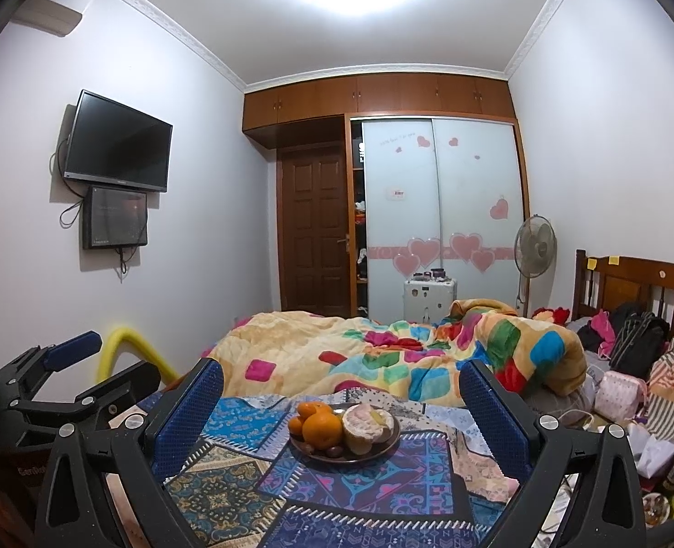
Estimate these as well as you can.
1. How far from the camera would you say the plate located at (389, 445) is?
Roughly 0.386 metres
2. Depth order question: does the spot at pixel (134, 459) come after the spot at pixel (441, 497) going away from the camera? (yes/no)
No
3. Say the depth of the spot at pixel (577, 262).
Roughly 1.227 metres
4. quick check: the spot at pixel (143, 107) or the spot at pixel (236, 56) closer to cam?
The spot at pixel (143, 107)
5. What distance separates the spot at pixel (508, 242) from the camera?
Roughly 2.021 metres
